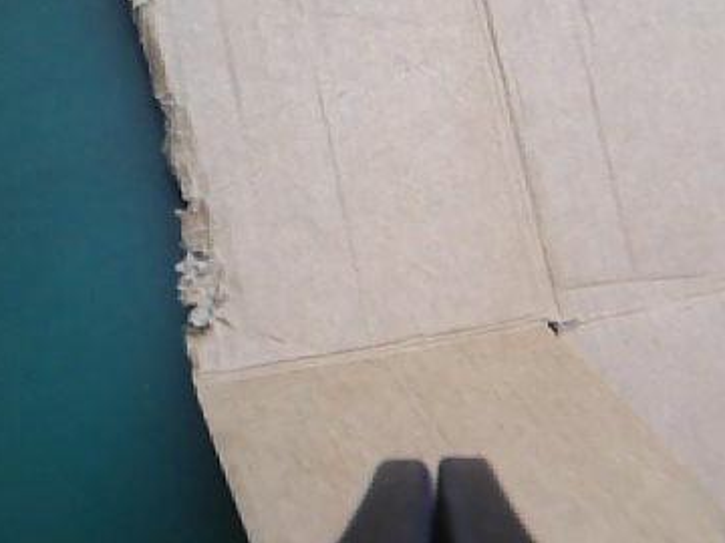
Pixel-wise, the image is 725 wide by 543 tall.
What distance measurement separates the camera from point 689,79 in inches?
10.77

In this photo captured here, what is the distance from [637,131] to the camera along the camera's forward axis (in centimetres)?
27.0

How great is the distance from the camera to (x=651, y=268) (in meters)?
0.264

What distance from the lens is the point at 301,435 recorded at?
22.4 cm

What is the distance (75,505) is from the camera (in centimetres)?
24.5

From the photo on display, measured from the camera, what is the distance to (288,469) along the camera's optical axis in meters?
0.213

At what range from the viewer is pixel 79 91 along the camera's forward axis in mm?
262

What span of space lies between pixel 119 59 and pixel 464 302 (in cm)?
11.0

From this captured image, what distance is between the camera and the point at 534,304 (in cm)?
26.0

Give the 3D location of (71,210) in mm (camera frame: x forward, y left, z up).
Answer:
(257, 73, 15)

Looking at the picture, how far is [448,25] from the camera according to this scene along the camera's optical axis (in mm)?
272

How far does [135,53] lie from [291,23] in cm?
4.1

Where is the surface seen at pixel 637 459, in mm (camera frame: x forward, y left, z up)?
(221, -62, -43)

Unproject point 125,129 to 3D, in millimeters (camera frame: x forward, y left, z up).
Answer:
(261, 60, 37)

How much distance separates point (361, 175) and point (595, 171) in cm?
6.4

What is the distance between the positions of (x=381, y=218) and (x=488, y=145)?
0.117ft

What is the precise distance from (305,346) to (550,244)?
0.071 meters
